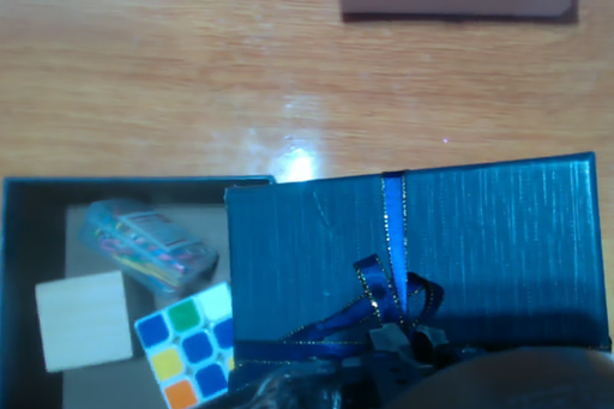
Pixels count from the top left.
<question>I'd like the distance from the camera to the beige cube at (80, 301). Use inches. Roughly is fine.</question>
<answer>approx. 12 in</answer>
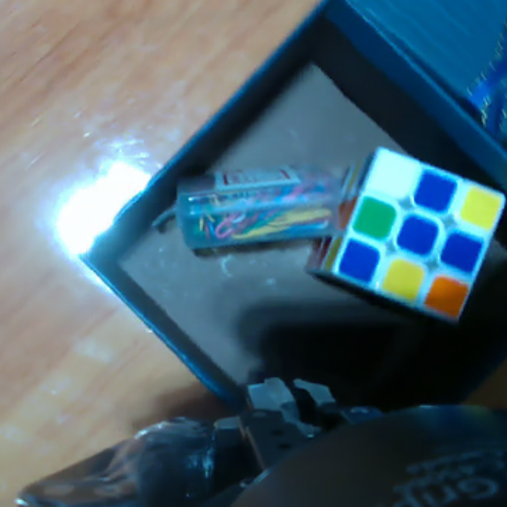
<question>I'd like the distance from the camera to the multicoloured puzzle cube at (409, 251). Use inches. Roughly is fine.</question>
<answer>approx. 10 in</answer>
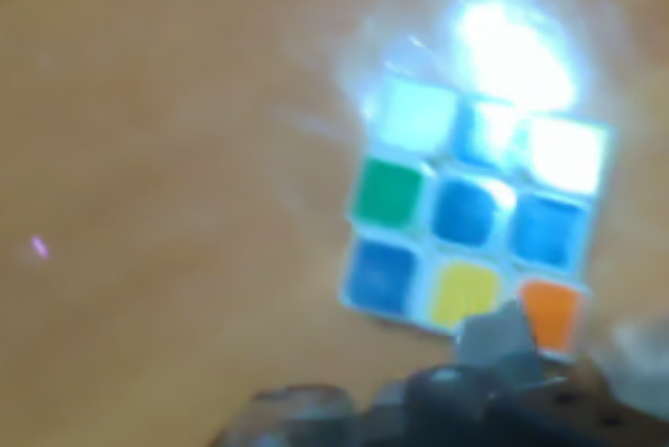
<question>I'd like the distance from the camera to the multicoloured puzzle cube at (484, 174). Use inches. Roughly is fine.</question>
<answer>approx. 11 in</answer>
